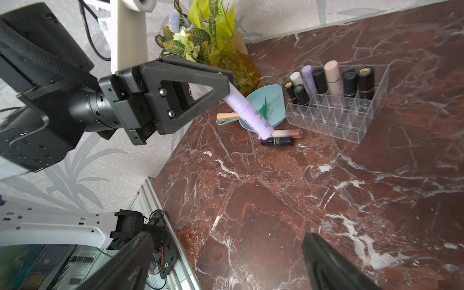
The horizontal and vertical correction to target the lilac tube at pixel (247,114) is 2cm to the right and 4cm up.
The off-center distance of the teal dish at pixel (271,100) from the gripper centerline is 12cm to the right.
Only counting the approach direction, the lilac tube at pixel (247,114) is forward of the fingertip plane by 10cm.
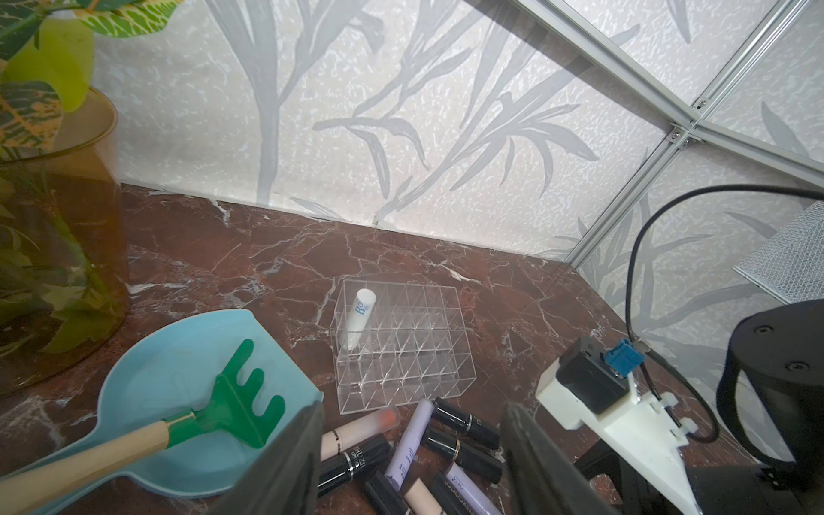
The off-center distance of the blue scoop at pixel (147,383) from the gripper centerline is 21cm to the left.
Only counting the approach direction, the blue scoop at pixel (147,383) is forward of the fingertip plane by 10cm.
